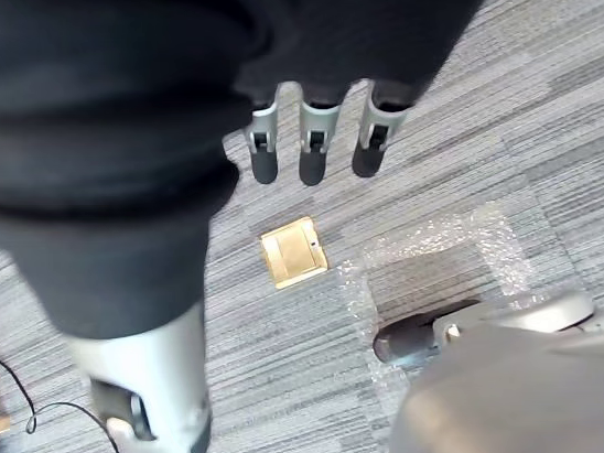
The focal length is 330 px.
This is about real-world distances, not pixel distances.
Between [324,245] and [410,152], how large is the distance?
0.234m

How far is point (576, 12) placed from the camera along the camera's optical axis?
57.7cm

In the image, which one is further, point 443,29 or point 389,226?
point 389,226

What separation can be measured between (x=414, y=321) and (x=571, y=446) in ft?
1.436

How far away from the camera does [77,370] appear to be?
714 mm

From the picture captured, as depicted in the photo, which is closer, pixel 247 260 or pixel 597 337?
pixel 597 337

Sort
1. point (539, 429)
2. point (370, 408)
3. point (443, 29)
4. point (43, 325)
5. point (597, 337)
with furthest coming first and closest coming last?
1. point (43, 325)
2. point (370, 408)
3. point (597, 337)
4. point (539, 429)
5. point (443, 29)

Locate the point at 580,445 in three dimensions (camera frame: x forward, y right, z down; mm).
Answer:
(123, 104, 82)

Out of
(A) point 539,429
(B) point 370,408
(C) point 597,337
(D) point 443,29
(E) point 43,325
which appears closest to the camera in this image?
(D) point 443,29

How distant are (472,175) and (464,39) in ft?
0.865

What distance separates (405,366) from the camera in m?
0.526

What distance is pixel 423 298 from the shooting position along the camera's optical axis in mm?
566

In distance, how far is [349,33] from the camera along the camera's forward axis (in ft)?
0.208

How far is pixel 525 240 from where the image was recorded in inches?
21.44

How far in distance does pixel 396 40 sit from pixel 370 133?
8.7cm

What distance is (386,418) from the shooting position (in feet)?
1.722

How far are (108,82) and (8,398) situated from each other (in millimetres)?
1057

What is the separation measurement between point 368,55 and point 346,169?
55.6 cm

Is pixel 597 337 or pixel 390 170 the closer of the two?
pixel 597 337

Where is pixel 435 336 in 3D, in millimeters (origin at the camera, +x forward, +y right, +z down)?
(499, 200, 165)

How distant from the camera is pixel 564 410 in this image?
144mm

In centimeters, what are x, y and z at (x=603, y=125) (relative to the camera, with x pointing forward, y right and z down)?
(54.1, 49.1, -16.5)

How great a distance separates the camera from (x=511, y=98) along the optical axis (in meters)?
0.583
